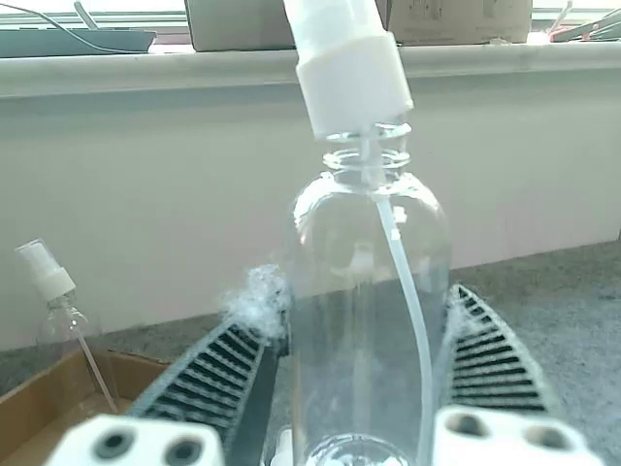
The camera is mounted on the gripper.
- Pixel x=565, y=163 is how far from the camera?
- 0.564 meters.
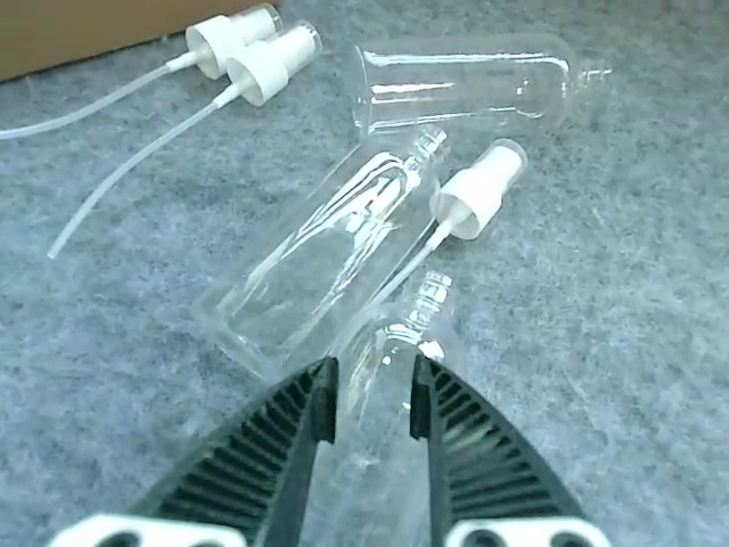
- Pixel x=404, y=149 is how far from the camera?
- 0.220 meters.
